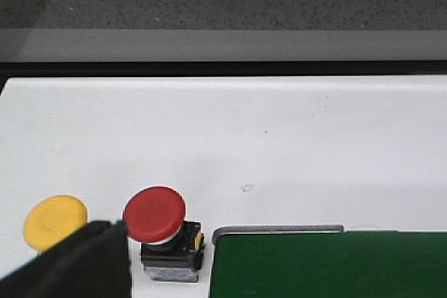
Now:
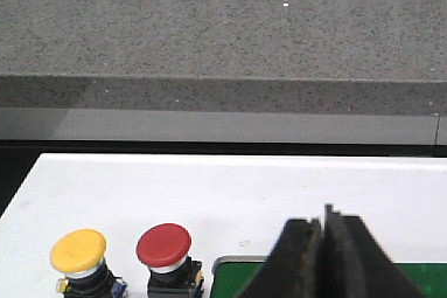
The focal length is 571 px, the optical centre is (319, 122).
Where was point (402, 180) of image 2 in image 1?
[423, 104]
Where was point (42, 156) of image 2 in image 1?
[9, 83]
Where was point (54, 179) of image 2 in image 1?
[25, 112]
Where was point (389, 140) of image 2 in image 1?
[408, 56]
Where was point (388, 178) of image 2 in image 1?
[407, 102]
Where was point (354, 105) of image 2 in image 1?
[369, 21]
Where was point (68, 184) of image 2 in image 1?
[42, 116]
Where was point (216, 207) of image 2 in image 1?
[213, 143]
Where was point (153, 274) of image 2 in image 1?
[145, 245]
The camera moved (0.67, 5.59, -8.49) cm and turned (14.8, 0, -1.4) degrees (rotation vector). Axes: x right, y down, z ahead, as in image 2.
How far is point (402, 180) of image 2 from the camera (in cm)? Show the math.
Match in image 1: (423, 104)
Lens distortion: small
Without the rotation = (423, 104) rotated by (-14.8, 0, 1.4) degrees = (424, 256)
Shift in y = 256 - 180 = 76 px
Pixels from centre = 256 - 122 = 134 px
Depth = (focal length × move down - pixels from centre × move ahead) / shift = (571 × 5.59 - 134 × (-8.49)) / 76 = (3191.89 - (-1137.66)) / 76 = 4329.55 / 76 = 57.0 cm
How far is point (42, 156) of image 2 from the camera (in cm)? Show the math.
Match in image 1: (9, 83)
Lens distortion: small
Without the rotation = (9, 83) rotated by (-14.8, 0, 1.4) degrees = (4, 224)
Shift in y = 224 - 156 = 68 px
Pixels from centre = 224 - 122 = 102 px
Depth = (focal length × move down - pixels from centre × move ahead) / shift = (571 × 5.59 - 102 × (-8.49)) / 68 = (3191.89 - (-865.98)) / 68 = 4057.87 / 68 = 59.7 cm
